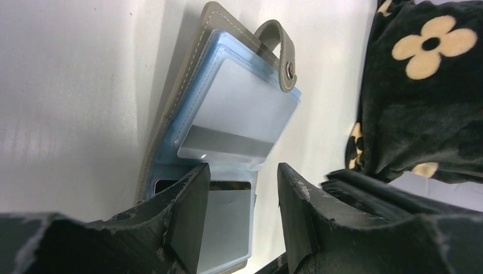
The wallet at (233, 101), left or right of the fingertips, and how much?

Left: 0.4cm

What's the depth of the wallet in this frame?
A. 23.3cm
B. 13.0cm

B

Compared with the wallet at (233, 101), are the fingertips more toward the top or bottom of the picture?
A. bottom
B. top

A

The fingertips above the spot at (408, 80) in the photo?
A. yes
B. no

B

